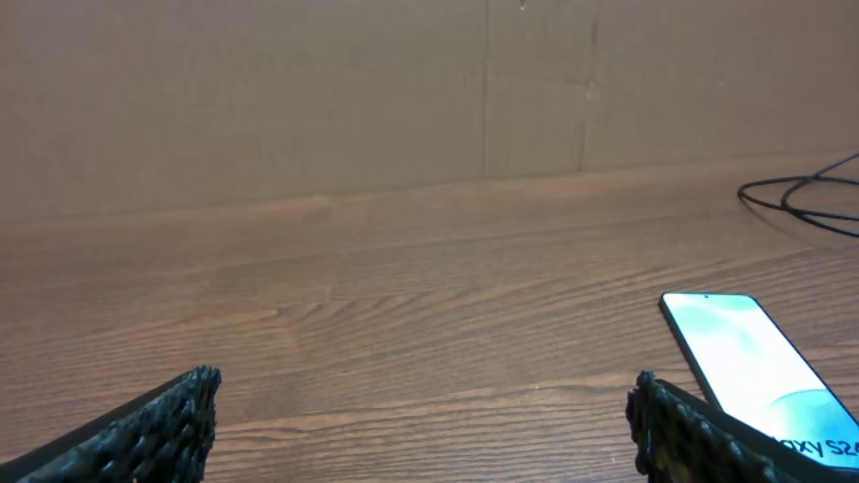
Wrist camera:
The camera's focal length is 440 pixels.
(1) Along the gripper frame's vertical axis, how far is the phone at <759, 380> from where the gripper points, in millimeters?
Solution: down by 139 mm
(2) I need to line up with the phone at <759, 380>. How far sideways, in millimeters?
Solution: right by 221 mm
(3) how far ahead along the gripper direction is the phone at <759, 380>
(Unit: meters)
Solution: 0.150 m
